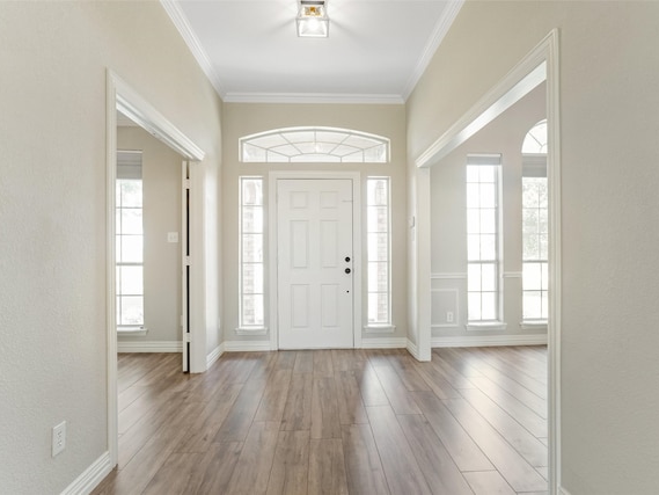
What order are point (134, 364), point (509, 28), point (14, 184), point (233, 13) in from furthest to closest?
point (134, 364) > point (233, 13) > point (509, 28) > point (14, 184)

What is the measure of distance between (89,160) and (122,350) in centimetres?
335

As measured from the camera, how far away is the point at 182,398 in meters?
3.03

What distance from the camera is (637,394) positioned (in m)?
1.20

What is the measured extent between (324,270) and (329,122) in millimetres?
1804

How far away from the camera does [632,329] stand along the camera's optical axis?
1.21m

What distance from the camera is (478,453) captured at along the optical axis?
2119 mm

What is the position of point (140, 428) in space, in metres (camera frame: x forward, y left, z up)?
(2.53, 1.29, -1.24)

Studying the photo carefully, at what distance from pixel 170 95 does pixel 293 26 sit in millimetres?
1155

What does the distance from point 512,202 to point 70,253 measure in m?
4.55

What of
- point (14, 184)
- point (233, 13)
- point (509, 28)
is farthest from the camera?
point (233, 13)

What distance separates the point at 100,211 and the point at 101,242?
0.16m

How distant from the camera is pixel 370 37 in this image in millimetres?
3176

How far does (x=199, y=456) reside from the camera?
84.6 inches

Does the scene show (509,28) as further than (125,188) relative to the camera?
No

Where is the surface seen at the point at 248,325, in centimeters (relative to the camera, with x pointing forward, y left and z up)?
(447, 98, -95)

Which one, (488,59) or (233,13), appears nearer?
(488,59)

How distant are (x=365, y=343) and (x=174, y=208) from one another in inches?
112

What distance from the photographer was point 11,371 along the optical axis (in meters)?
1.40

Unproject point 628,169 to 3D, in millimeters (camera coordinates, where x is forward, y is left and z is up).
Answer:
(1230, -1038, 269)

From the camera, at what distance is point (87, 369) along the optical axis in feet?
6.05

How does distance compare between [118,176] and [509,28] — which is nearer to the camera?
[509,28]

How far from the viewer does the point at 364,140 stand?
14.9 feet
